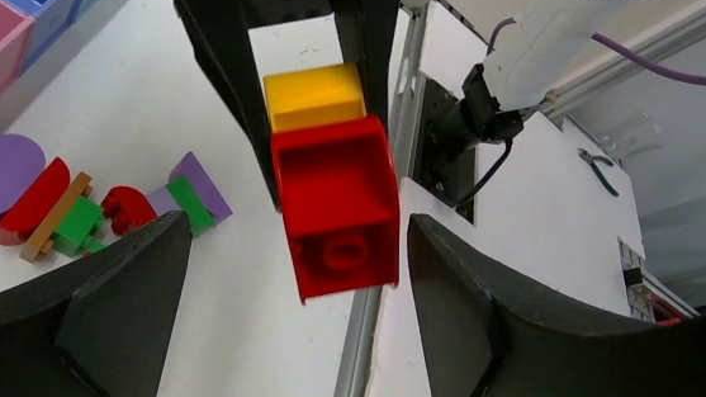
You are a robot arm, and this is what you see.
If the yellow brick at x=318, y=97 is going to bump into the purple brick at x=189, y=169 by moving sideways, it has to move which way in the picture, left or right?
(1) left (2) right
(1)
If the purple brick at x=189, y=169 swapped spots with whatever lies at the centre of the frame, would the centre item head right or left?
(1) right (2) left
(2)
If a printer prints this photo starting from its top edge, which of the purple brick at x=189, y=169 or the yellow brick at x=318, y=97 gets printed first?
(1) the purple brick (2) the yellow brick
(2)
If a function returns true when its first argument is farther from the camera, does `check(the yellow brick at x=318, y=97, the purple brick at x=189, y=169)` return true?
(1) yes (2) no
(2)
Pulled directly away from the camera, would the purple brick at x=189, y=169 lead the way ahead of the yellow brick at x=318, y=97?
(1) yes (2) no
(1)
